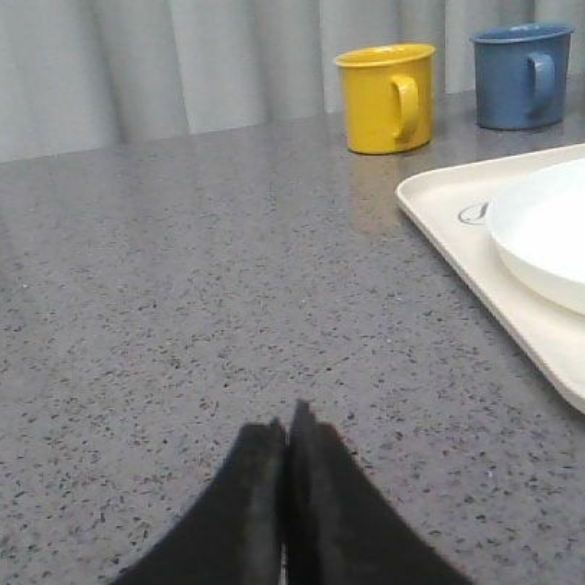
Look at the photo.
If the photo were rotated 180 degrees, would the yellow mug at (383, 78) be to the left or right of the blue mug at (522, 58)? right
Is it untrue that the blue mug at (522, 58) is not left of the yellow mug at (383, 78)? no
